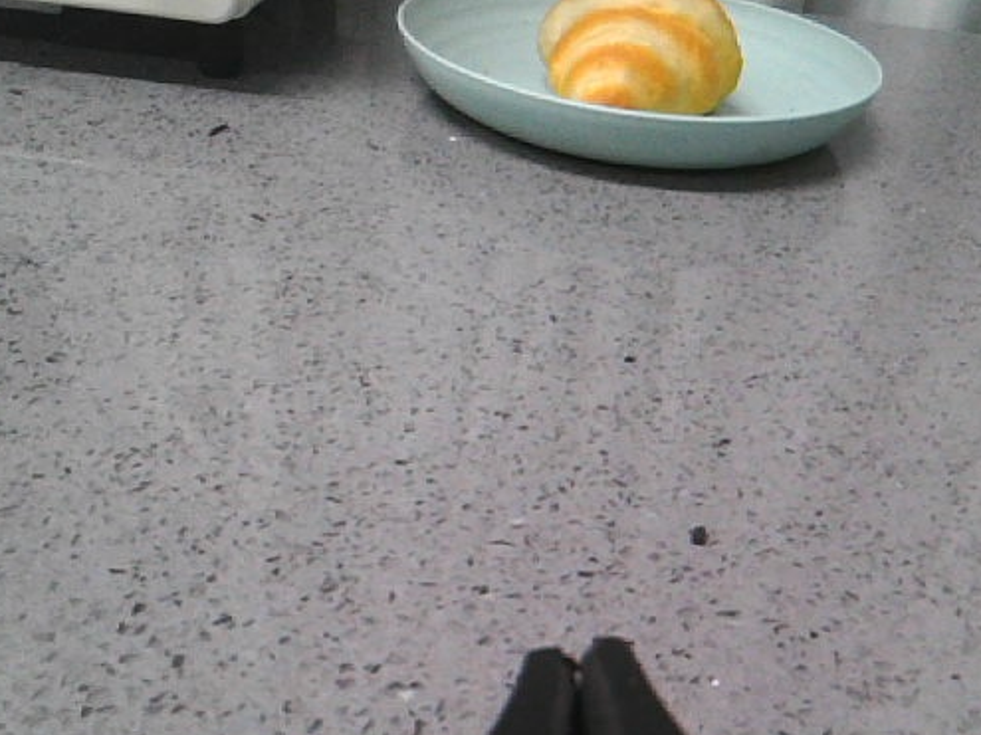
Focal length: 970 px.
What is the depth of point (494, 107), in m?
0.349
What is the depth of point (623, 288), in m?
0.288
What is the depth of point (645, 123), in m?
0.331
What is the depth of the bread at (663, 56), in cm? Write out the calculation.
True size ≈ 8.1 cm
Edge pixels: (542, 56), (742, 56)
Size in the image = 742 − 542 = 200 px
Depth = focal length × true size ÷ size in the image = 970 × 8.1 ÷ 200 = 39.3 cm
